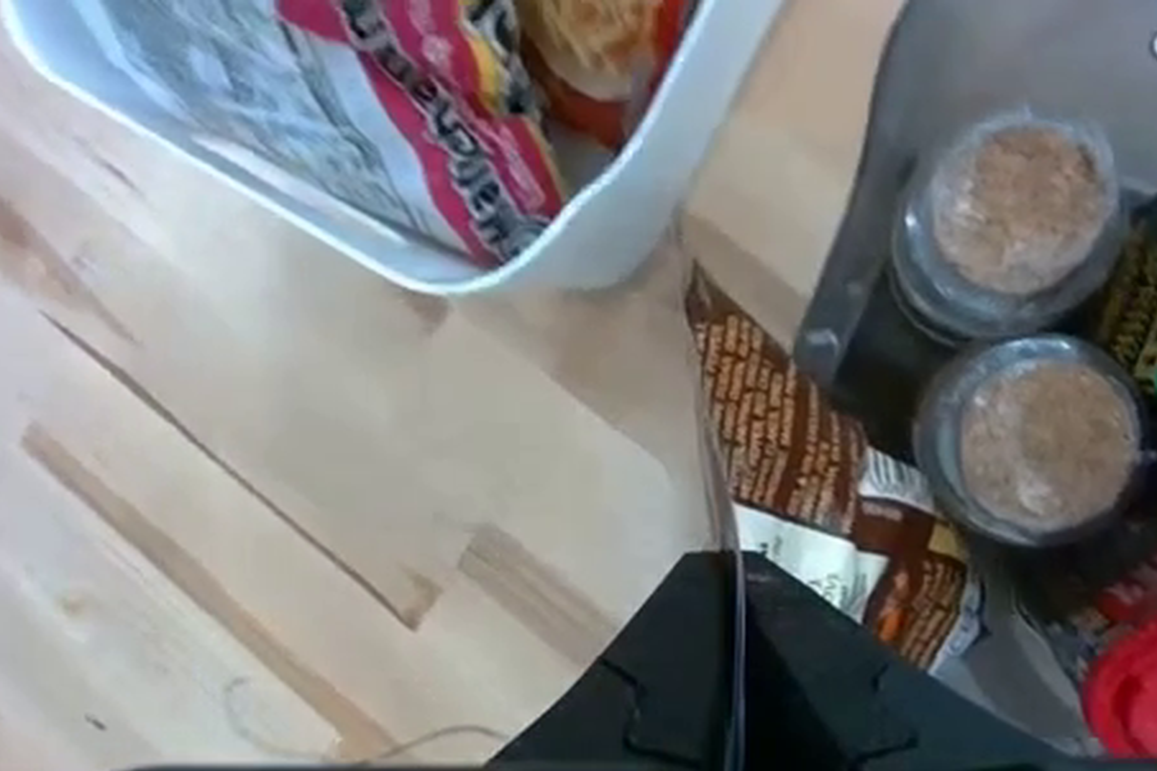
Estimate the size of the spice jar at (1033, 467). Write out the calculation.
True size ≈ 3.6 cm
Edges: (1013, 343), (1047, 545)
Size in the image = √((1047 − 1013)² + (545 − 343)²) = 205 px
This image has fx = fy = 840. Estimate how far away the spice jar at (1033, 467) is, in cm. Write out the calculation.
Distance from the camera = focal length × true size ÷ size in the image = 840 × 3.6 ÷ 205 = 14.8 cm
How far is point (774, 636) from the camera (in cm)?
8.0
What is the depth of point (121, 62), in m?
0.16
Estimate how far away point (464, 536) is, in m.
0.25
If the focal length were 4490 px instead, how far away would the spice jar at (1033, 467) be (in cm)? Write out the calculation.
Distance from the camera = focal length × true size ÷ size in the image = 4490 × 3.6 ÷ 205 = 78.8 cm
